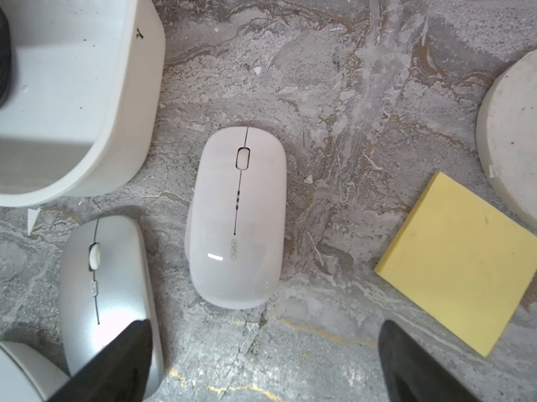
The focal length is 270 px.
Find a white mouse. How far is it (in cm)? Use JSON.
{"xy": [236, 221], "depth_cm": 16.1}
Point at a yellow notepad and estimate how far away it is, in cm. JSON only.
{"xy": [462, 259], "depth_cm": 17.0}
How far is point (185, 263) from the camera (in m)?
0.190
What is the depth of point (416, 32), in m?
0.202
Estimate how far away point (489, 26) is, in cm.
19.9
